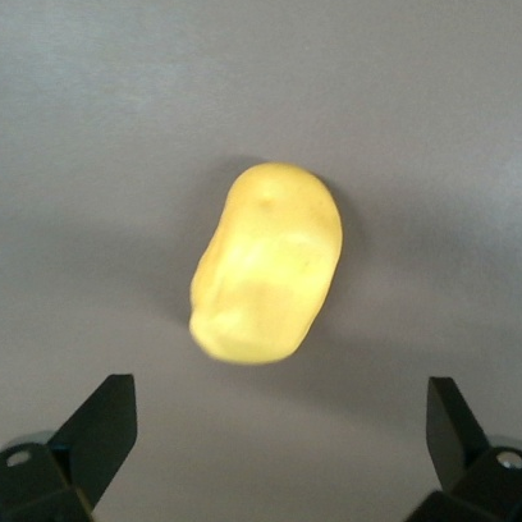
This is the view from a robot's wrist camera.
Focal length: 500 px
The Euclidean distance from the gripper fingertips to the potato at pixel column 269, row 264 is 0.06 meters.
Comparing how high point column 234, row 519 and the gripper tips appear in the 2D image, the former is lower.
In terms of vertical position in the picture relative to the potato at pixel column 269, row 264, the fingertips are further down.
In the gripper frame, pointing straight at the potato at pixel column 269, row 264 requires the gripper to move up.
